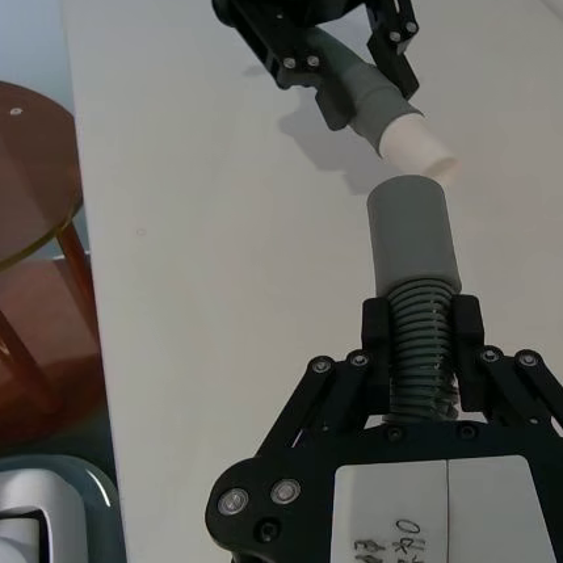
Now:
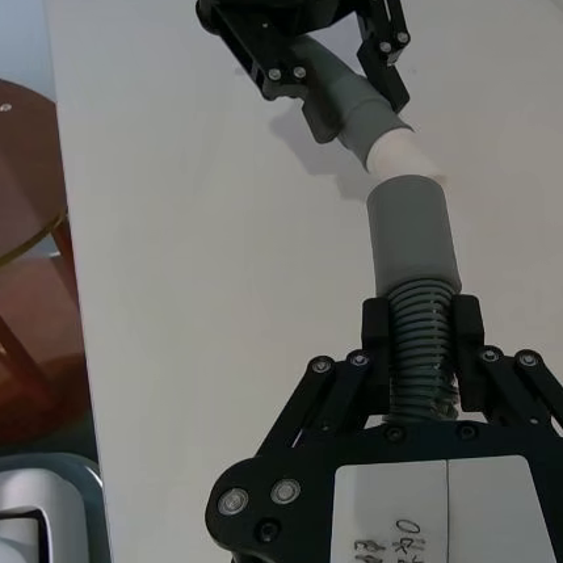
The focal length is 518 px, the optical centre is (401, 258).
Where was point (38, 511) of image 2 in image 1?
[39, 511]
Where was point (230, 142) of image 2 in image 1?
[242, 147]
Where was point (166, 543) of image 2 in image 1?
[178, 535]
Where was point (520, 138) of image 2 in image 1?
[525, 148]
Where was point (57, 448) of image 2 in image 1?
[57, 450]
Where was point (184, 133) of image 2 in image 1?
[197, 138]
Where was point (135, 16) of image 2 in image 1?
[151, 24]
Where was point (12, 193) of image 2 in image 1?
[21, 195]
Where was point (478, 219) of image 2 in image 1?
[483, 226]
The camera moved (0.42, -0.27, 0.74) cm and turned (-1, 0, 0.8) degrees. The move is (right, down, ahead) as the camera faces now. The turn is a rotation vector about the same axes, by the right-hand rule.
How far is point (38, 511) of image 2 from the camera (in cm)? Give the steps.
Same point in image 1: (39, 511)
Lens distortion: small
With the camera's turn undone = (39, 511) rotated by (1, 0, -0.8) degrees = (46, 505)
Parallax in x = 46 - 38 = 8 px, too small to triangulate
Depth by eye: about 63.3 cm
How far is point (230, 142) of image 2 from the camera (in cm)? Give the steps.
Same point in image 1: (242, 147)
Lens distortion: small
With the camera's turn undone = (242, 147) rotated by (1, 0, -0.8) degrees = (240, 140)
Parallax in x = 240 - 230 = 10 px
Pixels from centre = 240 - 401 = -161 px
Depth = (focal length * move right - pixels from centre * move ahead) / parallax = (518 * 0.42 - (-161) * 0.74) / 10 = (217.56 - (-119.14)) / 10 = 336.7 / 10 = 33.7 cm
